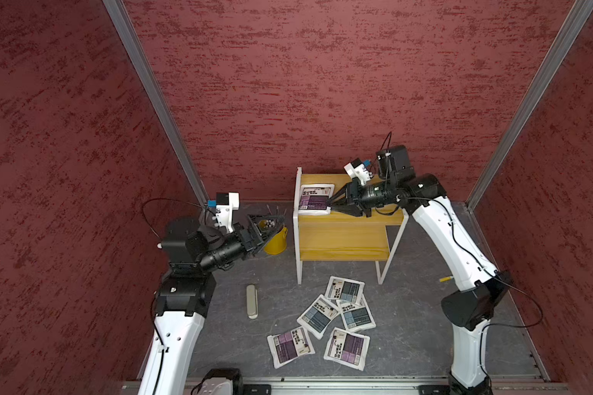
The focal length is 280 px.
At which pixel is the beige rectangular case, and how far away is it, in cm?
(252, 296), 91.2 cm
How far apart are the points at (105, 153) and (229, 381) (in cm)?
64.1
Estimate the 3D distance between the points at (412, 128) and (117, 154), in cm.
91.6
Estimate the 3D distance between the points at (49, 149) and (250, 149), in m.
0.583
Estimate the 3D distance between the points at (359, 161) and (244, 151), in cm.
54.3
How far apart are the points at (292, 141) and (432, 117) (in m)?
0.499
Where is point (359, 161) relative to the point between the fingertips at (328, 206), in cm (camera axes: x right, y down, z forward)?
7.9, -11.4, -0.8
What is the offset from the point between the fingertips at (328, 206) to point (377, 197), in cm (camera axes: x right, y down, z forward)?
11.2, -1.3, -8.4
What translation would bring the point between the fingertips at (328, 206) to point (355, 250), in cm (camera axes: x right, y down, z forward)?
8.4, 12.7, 14.6
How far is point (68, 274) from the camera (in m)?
0.608
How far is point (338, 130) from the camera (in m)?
0.993
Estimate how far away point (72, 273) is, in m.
0.618
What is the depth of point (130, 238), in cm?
79.9
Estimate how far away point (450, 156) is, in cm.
108.7
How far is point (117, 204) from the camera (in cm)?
74.7
